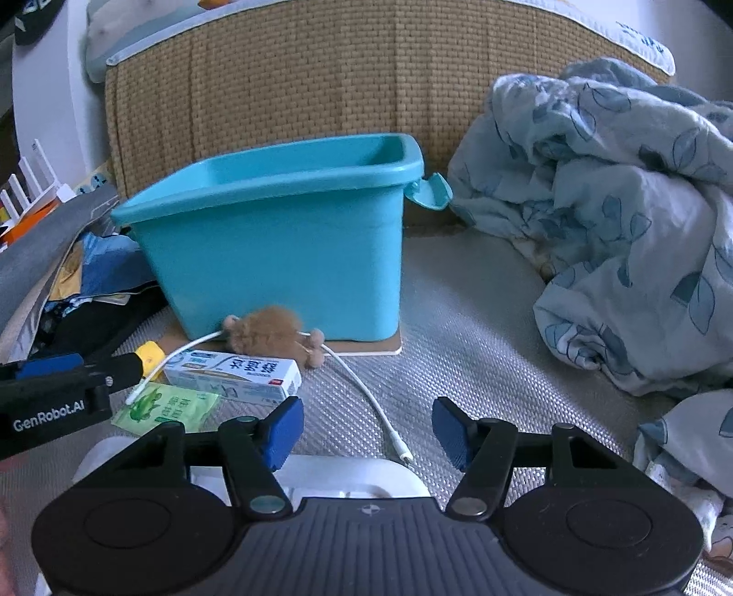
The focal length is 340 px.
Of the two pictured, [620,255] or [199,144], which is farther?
[199,144]

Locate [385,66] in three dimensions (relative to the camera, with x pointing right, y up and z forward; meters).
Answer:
(0.028, 0.389, 0.405)

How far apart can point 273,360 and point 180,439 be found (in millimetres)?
177

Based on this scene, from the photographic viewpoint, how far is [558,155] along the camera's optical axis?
275mm

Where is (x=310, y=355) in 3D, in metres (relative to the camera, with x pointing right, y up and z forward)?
(-0.044, -0.023, 0.263)

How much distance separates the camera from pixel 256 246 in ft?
0.760

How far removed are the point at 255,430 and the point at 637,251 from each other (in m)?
0.274

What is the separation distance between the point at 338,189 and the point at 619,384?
0.825 ft

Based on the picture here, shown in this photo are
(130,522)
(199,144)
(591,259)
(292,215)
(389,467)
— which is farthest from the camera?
(199,144)

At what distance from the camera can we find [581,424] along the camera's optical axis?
19.7cm

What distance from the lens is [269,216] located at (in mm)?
214

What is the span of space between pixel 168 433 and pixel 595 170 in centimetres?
32.8

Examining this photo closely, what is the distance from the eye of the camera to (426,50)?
38.8cm

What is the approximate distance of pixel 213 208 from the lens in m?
0.210

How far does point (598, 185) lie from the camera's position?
0.223 meters

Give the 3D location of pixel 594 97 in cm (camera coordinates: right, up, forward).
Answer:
(19.4, 19.5, 19.3)

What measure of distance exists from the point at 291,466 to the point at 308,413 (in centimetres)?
5.6

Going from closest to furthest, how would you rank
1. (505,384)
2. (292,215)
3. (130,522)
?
(130,522) → (292,215) → (505,384)

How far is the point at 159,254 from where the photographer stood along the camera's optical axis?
0.239 m

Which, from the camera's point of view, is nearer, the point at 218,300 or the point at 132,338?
the point at 218,300

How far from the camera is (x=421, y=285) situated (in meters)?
0.360

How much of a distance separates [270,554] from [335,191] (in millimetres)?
199

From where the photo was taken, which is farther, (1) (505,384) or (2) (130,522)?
(1) (505,384)
